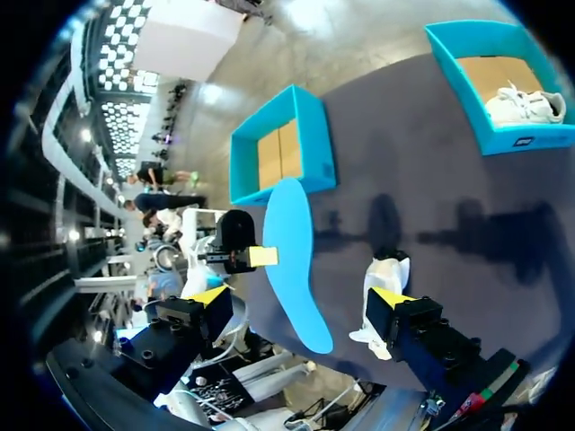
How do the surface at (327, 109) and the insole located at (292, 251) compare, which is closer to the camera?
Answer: insole located at (292, 251)
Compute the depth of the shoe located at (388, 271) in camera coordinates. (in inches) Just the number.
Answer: 13.1
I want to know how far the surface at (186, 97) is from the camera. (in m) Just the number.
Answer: 5.100
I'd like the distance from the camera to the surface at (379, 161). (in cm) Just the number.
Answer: 43.5
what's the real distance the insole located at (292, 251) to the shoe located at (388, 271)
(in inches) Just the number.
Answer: 8.7
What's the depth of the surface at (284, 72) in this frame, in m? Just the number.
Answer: 1.792
